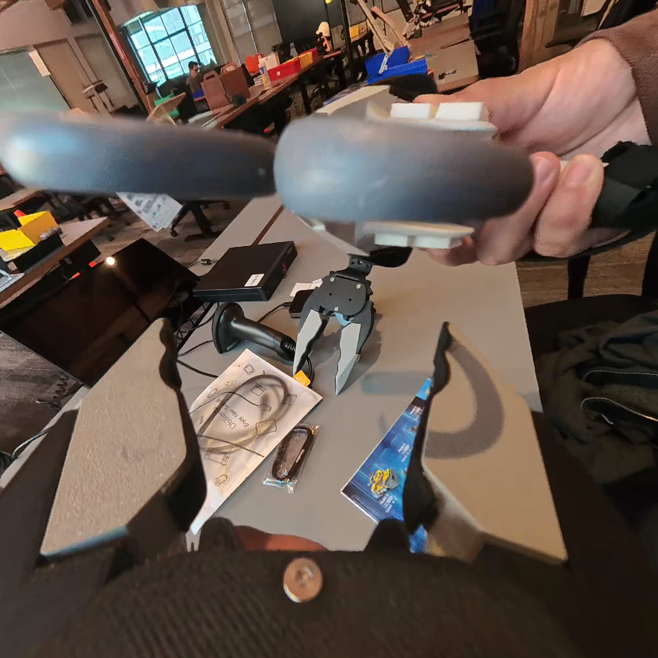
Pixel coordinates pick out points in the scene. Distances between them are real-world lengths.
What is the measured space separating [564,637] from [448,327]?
93 mm

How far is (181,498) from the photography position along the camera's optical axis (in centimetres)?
6.5

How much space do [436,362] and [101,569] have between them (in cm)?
9.5

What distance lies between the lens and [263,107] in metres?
3.662

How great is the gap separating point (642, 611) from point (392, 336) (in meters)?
0.473

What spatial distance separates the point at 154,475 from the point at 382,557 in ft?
0.154

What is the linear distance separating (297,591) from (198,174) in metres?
0.066

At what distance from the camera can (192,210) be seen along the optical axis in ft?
9.685

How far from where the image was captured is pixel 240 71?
3.421 m

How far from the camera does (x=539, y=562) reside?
56 mm

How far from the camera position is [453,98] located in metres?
0.153

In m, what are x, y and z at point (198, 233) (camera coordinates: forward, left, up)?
(3.217, 1.298, 0.922)

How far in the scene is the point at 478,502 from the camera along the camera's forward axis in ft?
0.212

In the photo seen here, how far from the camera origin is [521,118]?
6.58 inches

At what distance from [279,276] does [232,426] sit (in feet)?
1.244

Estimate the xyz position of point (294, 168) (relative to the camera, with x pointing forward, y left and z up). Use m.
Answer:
(0.043, 0.005, 0.020)

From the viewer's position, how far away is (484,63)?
3124 mm

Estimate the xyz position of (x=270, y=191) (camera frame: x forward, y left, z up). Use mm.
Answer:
(62, 11, 25)
